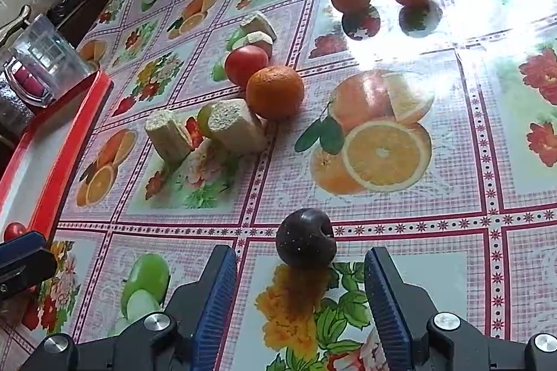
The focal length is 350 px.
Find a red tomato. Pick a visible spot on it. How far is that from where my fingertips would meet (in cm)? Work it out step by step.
Where the fingertips would meet: at (299, 260), depth ≈ 12.9 cm
Red tomato: at (247, 59), depth ≈ 25.0 cm
Ahead = object depth - fingertip depth = 25.0 - 12.9 = 12.1 cm
Right of the fingertips ≈ -3.7 cm
Down from the fingertips ≈ -11.3 cm
Straight-line distance = √(ahead² + right² + down²) = √(12.1² + (-3.7)² + (-11.3)²) = 17.0 cm
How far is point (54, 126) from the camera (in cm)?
45.2
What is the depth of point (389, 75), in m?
0.209
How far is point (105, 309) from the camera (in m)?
0.196
